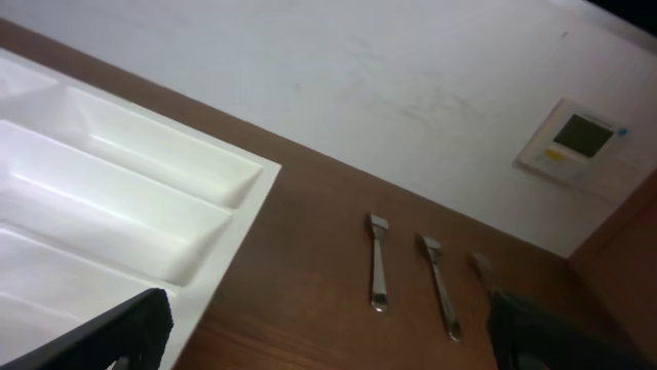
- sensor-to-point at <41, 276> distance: 0.221 meters
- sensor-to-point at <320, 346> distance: 0.286 meters
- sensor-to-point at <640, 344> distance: 0.506 meters
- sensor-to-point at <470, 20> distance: 0.504 meters
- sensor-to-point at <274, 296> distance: 0.312 meters
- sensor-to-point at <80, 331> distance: 0.067 meters
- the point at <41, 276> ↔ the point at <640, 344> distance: 0.751 meters
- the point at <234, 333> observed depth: 0.266 meters
